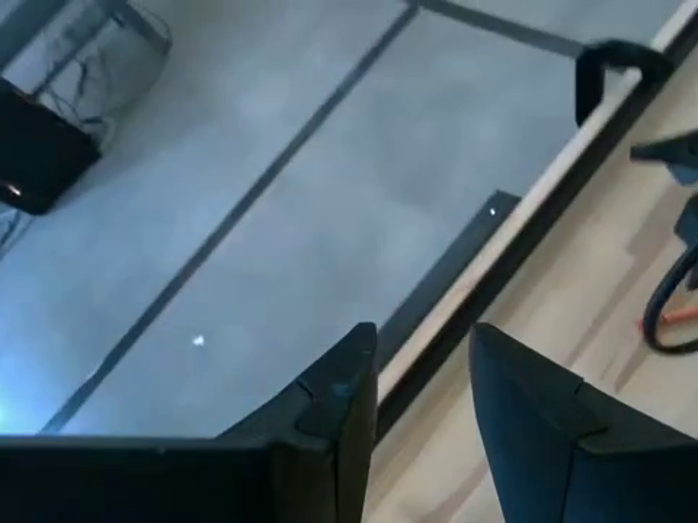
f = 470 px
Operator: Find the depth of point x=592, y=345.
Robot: 0.41 m
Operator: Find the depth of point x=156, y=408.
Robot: 1.79 m
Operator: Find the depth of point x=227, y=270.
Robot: 1.92 m
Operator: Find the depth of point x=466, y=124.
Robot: 1.70 m
